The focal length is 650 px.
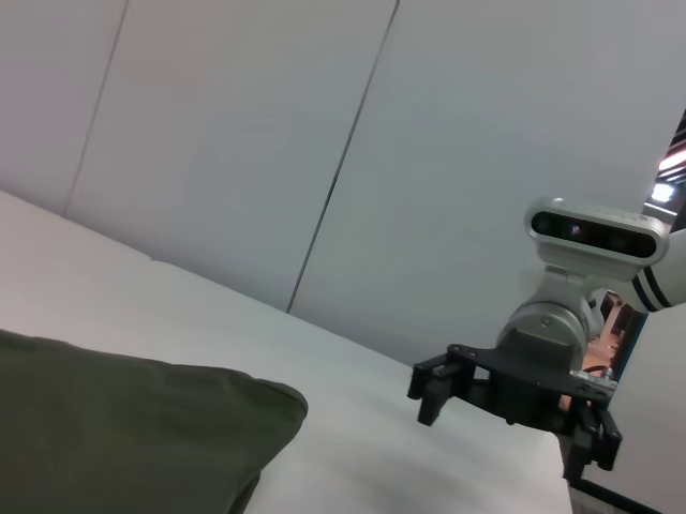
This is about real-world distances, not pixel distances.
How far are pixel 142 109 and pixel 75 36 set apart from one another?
0.499 feet

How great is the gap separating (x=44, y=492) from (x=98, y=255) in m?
0.546

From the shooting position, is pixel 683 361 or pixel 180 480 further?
pixel 683 361

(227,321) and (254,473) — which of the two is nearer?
(254,473)

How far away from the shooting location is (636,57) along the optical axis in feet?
2.622

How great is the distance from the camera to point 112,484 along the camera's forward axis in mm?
374

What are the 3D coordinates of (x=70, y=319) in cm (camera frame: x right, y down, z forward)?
(-24.3, 5.4, 60.2)

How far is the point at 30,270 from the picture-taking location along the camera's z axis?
0.702 m

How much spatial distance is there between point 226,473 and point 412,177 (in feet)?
1.811

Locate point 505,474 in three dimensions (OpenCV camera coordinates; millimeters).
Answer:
(154, 195, 600)

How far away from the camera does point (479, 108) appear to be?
33.37 inches

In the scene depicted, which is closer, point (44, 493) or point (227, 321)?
point (44, 493)

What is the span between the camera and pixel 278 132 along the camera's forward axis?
0.915 meters

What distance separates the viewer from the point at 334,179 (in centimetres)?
90.3

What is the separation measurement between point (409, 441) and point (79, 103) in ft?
2.360

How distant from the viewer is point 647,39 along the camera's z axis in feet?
2.608

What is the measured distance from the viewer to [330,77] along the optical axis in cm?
89.1

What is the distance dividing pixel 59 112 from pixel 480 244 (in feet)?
2.155

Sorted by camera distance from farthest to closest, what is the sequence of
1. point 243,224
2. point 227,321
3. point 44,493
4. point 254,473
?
point 243,224 > point 227,321 > point 254,473 > point 44,493

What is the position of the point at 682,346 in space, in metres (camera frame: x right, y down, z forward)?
(0.578, 0.143, 1.102)

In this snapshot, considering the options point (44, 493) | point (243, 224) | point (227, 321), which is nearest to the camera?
point (44, 493)

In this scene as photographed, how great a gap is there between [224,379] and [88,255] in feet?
1.288

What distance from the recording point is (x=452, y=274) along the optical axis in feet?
2.861
